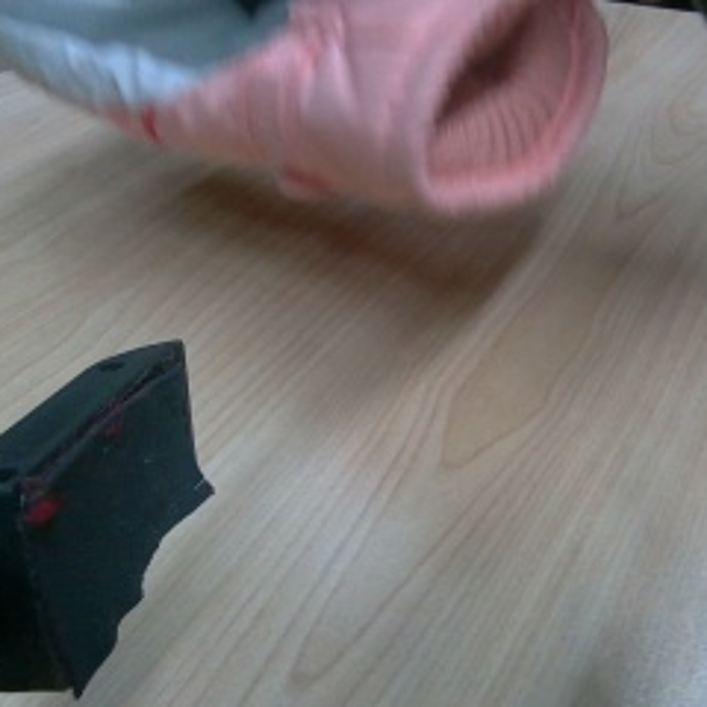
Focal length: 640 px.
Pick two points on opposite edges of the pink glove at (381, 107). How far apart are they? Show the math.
Real size: about 15.3 cm
Edge pixels: (86, 107), (593, 107)
Size in the image = 593 - 86 = 507 px
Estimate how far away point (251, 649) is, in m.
0.129
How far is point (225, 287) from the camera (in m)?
0.216
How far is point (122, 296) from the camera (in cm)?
21.5
